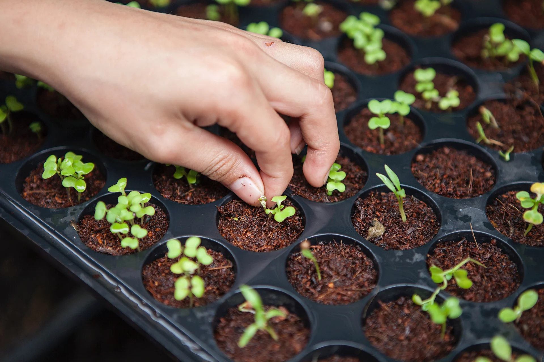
**How wide do my fingers need to spread to hold the round tray cell near (480,277)? Answer in m. Round it. Number only.**
0.05

**Let's figure out how wide the tiny sprout near (259,316) is. Answer in m. Round it. Number only.**
0.02

**please estimate depth for the tiny sprout near (259,316)
Answer in m. Round it. Number only.**
0.31

